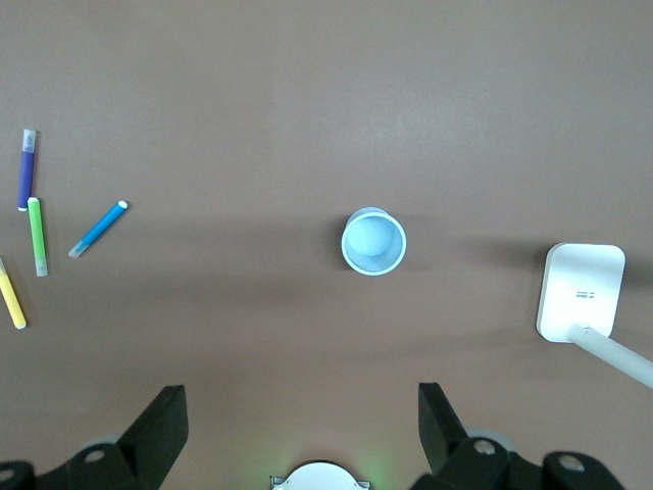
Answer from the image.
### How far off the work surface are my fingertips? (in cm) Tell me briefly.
The tips are 49.2 centimeters up.

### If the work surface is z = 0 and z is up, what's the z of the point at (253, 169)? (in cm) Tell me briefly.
It's 0.0 centimeters up.

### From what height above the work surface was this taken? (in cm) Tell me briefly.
It's 64.1 centimeters up.

